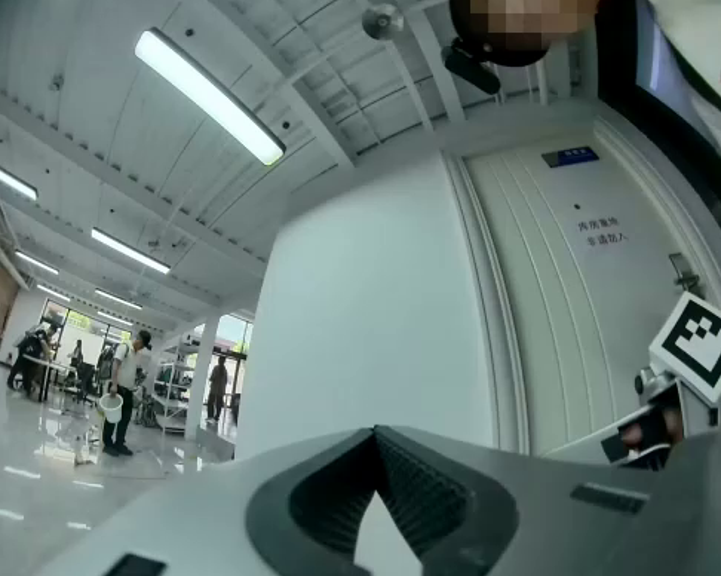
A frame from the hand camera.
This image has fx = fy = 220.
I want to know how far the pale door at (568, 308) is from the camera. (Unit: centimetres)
58.1
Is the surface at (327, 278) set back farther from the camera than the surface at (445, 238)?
Yes.
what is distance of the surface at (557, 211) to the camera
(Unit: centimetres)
74.5
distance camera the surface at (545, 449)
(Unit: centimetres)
43.3
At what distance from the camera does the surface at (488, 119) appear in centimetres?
120.0
